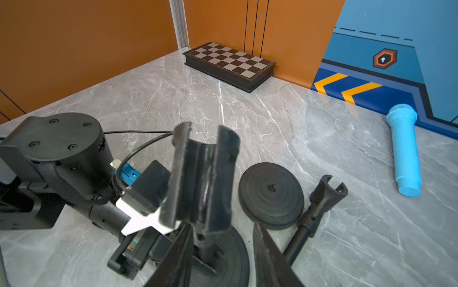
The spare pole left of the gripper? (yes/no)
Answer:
no
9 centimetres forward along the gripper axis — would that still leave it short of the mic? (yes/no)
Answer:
yes
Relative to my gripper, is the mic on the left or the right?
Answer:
right
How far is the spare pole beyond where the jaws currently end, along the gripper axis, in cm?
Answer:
about 9.3 centimetres
